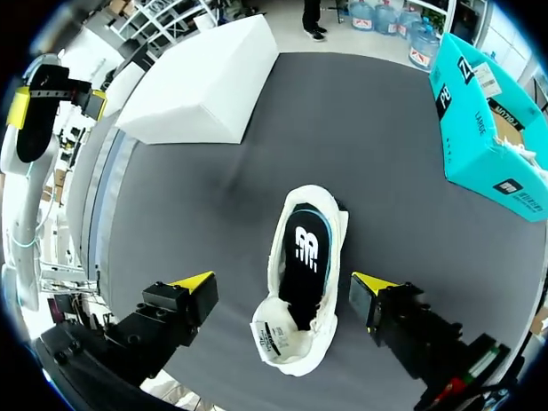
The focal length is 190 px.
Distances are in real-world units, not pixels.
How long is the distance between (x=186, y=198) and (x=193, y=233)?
7.7 cm

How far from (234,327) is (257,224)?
201 millimetres

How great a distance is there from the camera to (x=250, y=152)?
34.1 cm

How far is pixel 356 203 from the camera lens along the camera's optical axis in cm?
26.7

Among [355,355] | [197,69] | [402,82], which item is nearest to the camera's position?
[355,355]

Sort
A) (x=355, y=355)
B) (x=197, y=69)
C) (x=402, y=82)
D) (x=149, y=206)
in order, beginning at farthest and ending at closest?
(x=149, y=206), (x=402, y=82), (x=197, y=69), (x=355, y=355)

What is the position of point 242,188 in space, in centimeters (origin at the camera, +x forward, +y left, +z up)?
(33.1, 5.6, 3.0)

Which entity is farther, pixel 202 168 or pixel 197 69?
pixel 202 168

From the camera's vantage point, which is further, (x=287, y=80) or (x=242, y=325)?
(x=287, y=80)

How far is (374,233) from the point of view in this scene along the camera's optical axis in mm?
251

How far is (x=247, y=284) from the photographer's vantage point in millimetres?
296

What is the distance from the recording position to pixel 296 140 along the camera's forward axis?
31.8 cm

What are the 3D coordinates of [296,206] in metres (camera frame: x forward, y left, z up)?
(0.204, -0.024, -0.001)

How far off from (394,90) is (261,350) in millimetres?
470

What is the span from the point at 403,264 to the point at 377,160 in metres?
0.175

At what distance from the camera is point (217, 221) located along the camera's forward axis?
1.102ft

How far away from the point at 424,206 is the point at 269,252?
0.270 meters

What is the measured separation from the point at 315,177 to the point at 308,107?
14.7cm

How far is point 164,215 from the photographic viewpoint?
1.269 ft

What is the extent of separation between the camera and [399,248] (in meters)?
0.233

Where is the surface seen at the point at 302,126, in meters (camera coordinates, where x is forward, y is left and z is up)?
(0.320, -0.051, 0.146)

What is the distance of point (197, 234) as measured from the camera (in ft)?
1.132
